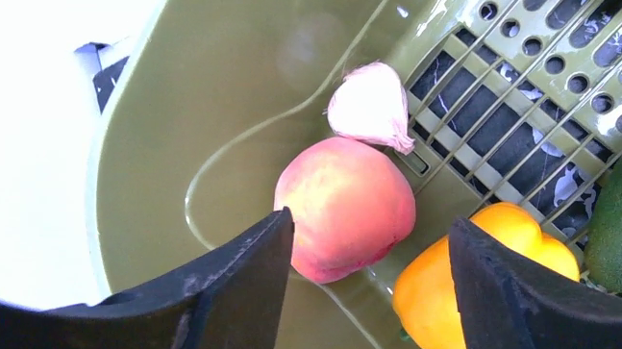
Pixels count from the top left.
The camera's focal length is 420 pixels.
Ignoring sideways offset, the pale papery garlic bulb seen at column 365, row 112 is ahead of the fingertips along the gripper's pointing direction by 8.3 centimeters.
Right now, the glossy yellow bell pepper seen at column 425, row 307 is 6.5 centimeters from the gripper tips.
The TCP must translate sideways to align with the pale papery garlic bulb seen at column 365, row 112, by 0.3 centimeters to the left.
